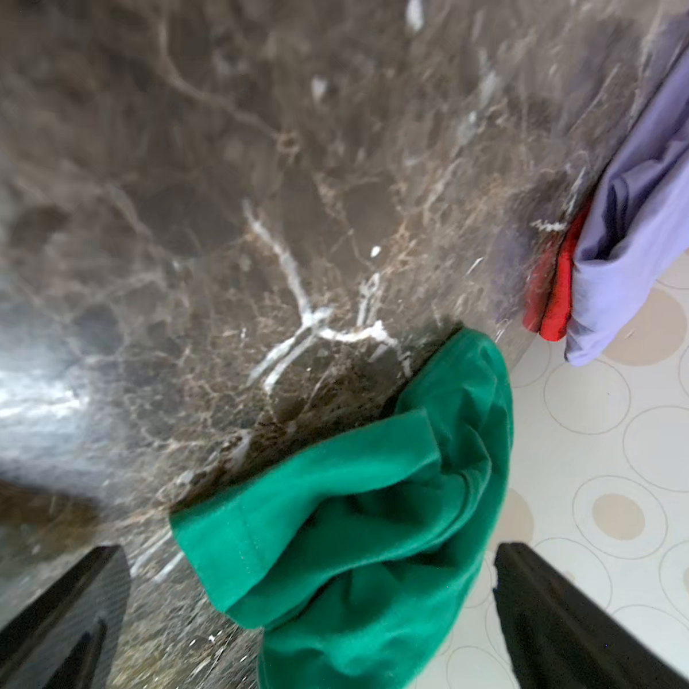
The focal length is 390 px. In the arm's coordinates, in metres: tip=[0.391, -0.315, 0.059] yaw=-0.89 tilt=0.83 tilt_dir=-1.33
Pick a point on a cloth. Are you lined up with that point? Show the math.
Cloth: at (337, 553)
Spot straight below the gripper: (211, 451)
Gap right in the image ≈ 0.023 m
Gap up in the image ≈ -0.061 m
Image right, in the arm's axes = (cos(yaw), sin(yaw)) = (cos(-0.89), sin(-0.89)) = (0.629, -0.777)
Image up, in the arm's axes = (-sin(yaw), cos(yaw)) = (0.777, 0.629)
Move = gap right × image right + gap up × image up = 0.023 × (0.629, -0.777) + (-0.061) × (0.777, 0.629) = (-0.033, -0.056) m
Target = tip + move = (0.391, -0.315) + (-0.033, -0.056) = (0.358, -0.371) m
Distance to move = √((-0.033)² + (-0.056)²) = 0.065 m
Lined up (within 0.02 m)? 0.065 ≥ 0.02, so no
